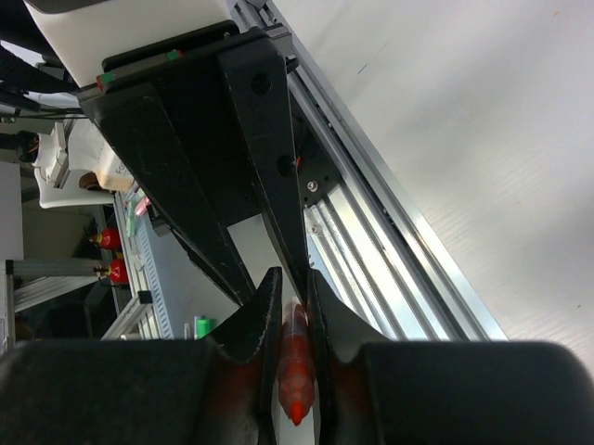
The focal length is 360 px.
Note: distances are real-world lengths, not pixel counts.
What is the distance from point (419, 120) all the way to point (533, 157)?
117 mm

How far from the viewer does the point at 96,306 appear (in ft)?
8.044

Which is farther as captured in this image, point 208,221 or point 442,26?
point 442,26

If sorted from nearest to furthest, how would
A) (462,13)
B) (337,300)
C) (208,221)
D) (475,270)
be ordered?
(337,300) < (208,221) < (475,270) < (462,13)

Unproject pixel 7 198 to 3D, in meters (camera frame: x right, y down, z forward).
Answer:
(-1.722, -0.162, 2.111)

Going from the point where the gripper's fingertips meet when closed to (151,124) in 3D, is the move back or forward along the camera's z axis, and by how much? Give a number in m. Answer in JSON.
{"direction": "back", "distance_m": 0.031}

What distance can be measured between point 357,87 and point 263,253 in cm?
25.6

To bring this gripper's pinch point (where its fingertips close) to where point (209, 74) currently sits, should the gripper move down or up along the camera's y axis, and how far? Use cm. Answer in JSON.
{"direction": "up", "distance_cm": 7.3}

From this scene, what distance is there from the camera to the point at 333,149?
17.48 inches

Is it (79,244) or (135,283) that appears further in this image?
(79,244)

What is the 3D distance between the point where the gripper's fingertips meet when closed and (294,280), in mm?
6

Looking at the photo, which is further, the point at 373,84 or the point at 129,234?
the point at 129,234

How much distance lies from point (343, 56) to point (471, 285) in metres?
0.314

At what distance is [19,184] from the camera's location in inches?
87.85

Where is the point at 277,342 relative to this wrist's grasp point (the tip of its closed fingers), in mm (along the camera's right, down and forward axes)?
(-4, 10, -57)

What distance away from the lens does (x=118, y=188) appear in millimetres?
825

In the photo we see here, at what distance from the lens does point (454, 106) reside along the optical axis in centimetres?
35.7

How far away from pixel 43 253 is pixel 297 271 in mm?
2744

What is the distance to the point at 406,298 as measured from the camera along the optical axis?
0.372 meters

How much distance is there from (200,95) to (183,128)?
1.6 centimetres

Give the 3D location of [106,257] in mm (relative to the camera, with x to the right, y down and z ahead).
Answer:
(-1234, 196, 2290)

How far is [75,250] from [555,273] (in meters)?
2.845

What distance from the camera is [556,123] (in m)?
0.299

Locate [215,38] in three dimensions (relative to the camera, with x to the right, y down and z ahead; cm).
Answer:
(-3.1, -6.8, 13.0)

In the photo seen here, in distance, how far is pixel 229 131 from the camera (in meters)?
0.150

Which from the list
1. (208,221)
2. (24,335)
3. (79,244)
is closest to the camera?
(208,221)

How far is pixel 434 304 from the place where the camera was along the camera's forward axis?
13.99 inches
